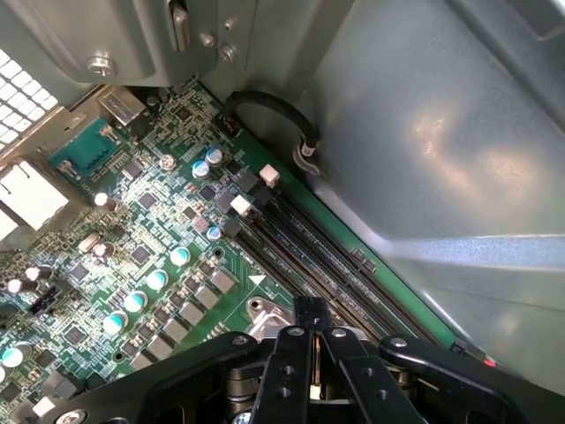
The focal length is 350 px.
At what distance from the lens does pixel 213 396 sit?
96 millimetres

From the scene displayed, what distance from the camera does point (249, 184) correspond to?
174 millimetres

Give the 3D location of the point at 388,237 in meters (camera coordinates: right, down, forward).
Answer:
(0.054, 0.011, 0.176)

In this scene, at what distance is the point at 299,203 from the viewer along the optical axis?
0.603 ft

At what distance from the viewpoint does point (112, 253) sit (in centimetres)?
16.5

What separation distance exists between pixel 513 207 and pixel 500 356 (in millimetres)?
121

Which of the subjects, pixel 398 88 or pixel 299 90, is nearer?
pixel 398 88

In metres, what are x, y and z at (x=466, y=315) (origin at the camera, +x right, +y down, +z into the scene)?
(0.090, 0.049, 0.167)

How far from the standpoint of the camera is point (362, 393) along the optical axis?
0.247 ft

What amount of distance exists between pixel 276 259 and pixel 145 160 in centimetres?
8.3

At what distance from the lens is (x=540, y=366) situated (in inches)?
5.95

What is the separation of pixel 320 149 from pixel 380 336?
10.5 cm

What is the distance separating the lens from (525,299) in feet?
0.382

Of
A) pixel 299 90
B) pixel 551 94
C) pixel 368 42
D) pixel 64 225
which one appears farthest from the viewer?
pixel 64 225

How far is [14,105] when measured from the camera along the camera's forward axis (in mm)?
116

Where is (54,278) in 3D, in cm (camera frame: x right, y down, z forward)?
(-10.5, 2.9, 15.9)

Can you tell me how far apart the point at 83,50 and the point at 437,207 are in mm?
124

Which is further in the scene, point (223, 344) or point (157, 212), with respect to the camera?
point (157, 212)

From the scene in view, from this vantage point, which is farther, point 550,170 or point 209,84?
point 209,84

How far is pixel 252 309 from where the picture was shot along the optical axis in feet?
0.572

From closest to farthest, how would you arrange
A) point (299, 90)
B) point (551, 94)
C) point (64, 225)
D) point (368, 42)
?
point (551, 94) < point (368, 42) < point (299, 90) < point (64, 225)

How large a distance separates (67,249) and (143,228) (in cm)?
3.5

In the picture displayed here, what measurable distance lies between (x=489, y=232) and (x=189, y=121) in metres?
0.143
